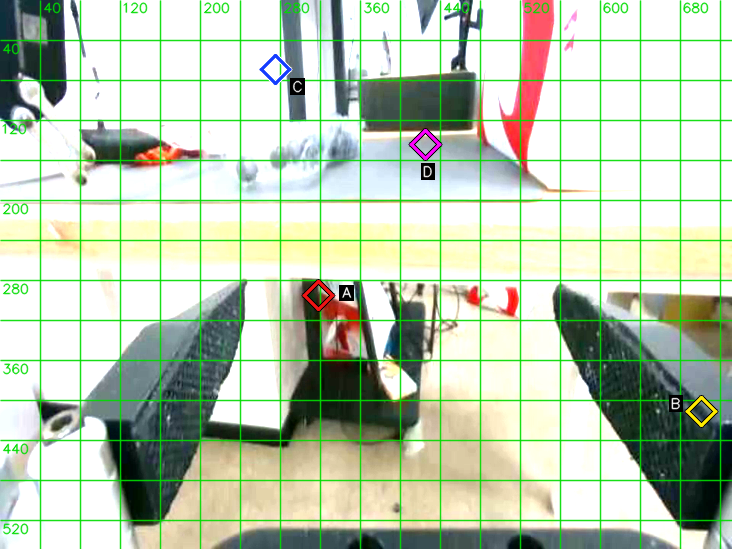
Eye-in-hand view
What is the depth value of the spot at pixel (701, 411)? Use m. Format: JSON {"value_m": 0.068}
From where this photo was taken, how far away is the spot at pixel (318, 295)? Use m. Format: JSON {"value_m": 1.212}
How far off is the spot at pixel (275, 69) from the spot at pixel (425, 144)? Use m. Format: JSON {"value_m": 0.730}
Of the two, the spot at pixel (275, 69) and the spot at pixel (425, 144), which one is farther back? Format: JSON {"value": "spot at pixel (275, 69)"}
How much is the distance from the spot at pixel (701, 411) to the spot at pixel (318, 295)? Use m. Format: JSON {"value_m": 1.165}
